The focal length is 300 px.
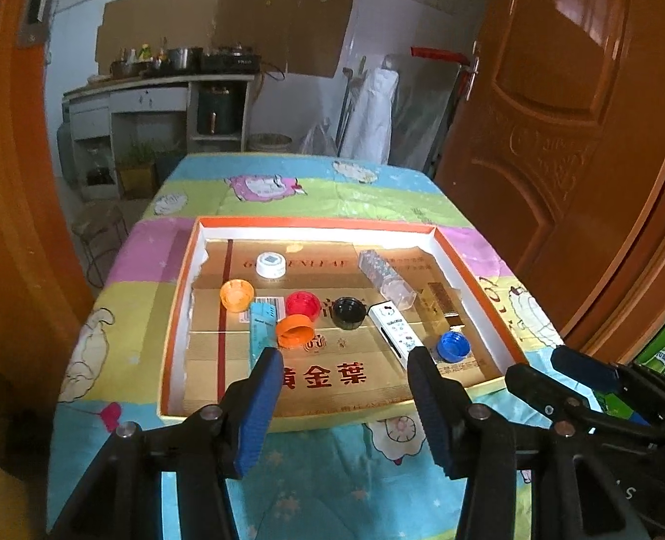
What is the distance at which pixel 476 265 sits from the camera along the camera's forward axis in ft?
1.300

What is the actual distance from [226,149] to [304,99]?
26.19 inches

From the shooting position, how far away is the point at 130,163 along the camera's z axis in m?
1.488

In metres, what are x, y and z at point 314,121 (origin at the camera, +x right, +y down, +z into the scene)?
(-0.136, -1.032, 1.924)

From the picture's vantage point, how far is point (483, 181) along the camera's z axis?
0.850 meters

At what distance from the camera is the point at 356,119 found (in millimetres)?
1376

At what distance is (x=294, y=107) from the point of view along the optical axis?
72.14 inches

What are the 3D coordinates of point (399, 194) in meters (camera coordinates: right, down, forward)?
(0.122, -0.138, 0.533)

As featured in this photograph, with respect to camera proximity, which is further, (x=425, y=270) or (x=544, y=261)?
(x=544, y=261)

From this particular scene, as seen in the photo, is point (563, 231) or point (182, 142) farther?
point (182, 142)

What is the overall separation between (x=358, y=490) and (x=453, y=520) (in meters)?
0.074

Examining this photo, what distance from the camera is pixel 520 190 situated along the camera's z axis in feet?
2.234

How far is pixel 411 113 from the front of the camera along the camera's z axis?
150.3 centimetres

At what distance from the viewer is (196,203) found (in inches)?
15.77

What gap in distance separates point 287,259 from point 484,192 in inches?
30.68

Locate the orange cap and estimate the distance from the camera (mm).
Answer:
(295, 331), 235 mm

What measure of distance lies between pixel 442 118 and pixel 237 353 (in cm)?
127.3

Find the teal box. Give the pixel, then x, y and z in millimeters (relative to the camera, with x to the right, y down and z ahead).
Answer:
(261,331), at (-56, 49, 232)
